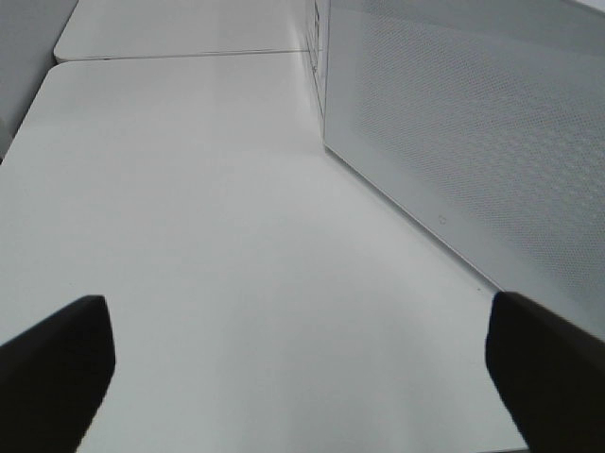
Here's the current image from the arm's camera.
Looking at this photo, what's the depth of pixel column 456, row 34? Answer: ~312 millimeters.
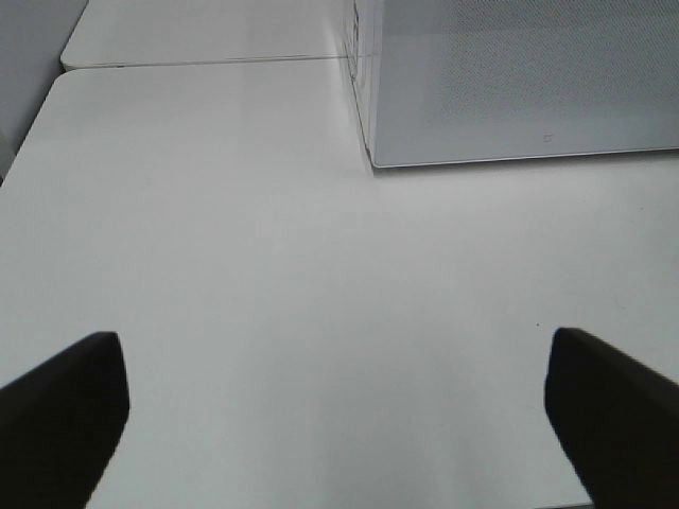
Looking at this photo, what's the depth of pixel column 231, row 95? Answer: ~611 millimeters.
